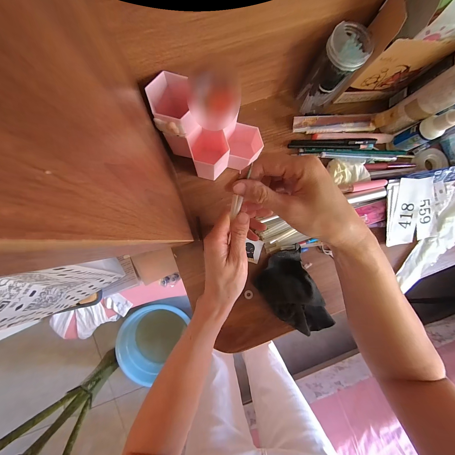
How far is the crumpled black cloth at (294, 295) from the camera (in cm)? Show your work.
Endpoints: (270, 254), (309, 335)
True span ~ 14.8 cm
Span in the image = sqrt((309 - 270)**2 + (335 - 254)**2) = 90 px
Focal length ~ 210 px
Distance from the camera = focal length * true span / span in the image = 210 * 14.8 / 90 = 34.5 cm
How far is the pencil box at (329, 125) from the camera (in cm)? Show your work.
Endpoints: (292, 125), (372, 122)
True span ~ 14.0 cm
Span in the image = sqrt((372 - 292)**2 + (125 - 122)**2) = 80 px
Distance from the camera = focal length * true span / span in the image = 210 * 14.0 / 80 = 36.8 cm
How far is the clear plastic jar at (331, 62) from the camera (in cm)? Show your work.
Endpoints: (356, 22), (303, 114)
True span ~ 15.9 cm
Span in the image = sqrt((356 - 303)**2 + (114 - 22)**2) = 106 px
Distance from the camera = focal length * true span / span in the image = 210 * 15.9 / 106 = 31.5 cm
